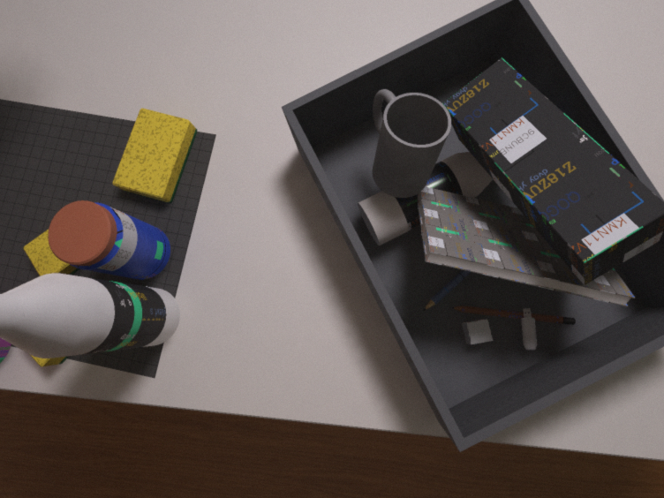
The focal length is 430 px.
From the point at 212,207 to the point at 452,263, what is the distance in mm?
345

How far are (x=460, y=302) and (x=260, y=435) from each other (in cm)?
111.2

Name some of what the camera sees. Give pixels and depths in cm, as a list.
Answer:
- book (501, 246): 42.1 cm
- sponge (155, 155): 57.4 cm
- box (555, 173): 36.8 cm
- plug (529, 330): 50.7 cm

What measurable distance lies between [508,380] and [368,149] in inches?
13.52

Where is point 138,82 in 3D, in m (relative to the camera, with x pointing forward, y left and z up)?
(0.630, 0.283, 0.244)

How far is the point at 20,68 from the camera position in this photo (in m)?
0.648

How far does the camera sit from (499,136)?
40.5 cm

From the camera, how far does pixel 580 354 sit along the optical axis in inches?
18.60

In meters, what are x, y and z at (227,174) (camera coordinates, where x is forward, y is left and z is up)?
(0.596, 0.145, 0.104)

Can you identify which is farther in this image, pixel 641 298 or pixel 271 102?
pixel 271 102

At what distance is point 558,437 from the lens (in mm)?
509

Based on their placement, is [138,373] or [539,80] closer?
[539,80]

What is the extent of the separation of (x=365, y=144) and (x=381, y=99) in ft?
0.427

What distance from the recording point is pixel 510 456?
135.0cm

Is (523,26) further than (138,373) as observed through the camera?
No

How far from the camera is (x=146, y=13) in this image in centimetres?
64.8

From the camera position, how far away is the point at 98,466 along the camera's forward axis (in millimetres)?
1444

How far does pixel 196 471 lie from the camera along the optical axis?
1.417m
